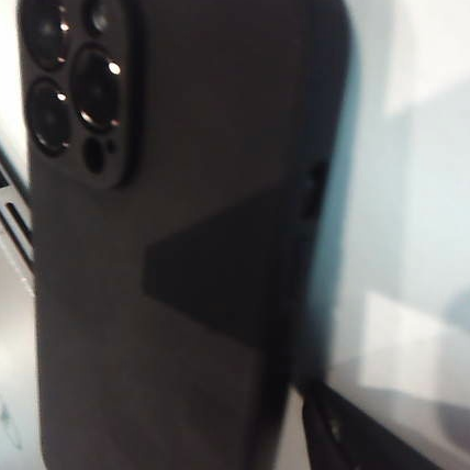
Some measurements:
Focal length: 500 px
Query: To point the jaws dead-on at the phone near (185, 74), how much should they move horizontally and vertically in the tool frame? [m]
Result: right 0.009 metres and up 0.056 metres
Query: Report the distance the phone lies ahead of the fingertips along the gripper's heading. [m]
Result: 0.022 metres
